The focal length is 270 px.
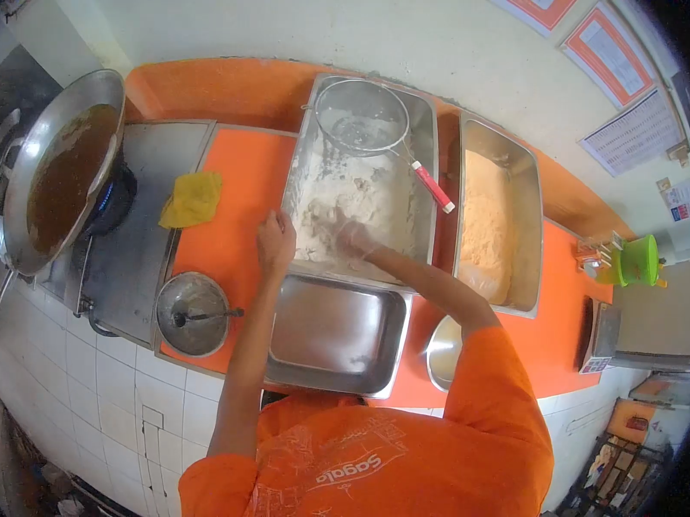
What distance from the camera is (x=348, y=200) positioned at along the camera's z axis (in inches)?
26.44

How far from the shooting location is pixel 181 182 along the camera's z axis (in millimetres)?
588

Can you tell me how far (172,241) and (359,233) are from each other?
48.3cm

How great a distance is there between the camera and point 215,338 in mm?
558

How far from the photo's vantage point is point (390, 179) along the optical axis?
713mm

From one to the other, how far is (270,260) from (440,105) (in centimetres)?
65.1

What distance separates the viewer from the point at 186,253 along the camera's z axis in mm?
593

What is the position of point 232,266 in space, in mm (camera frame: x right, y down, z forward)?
(-274, 20, 605)

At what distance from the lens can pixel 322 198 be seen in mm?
660

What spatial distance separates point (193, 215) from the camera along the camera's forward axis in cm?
59.3

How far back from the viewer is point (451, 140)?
2.297ft

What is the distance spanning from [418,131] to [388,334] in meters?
0.546

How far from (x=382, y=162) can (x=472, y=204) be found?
301 millimetres

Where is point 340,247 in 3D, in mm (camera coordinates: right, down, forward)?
(-9, -23, 587)

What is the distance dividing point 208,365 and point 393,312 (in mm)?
482

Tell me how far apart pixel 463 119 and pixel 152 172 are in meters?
0.917

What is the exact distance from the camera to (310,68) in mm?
588

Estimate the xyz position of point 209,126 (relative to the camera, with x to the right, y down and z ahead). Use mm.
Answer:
(-394, -399, 643)
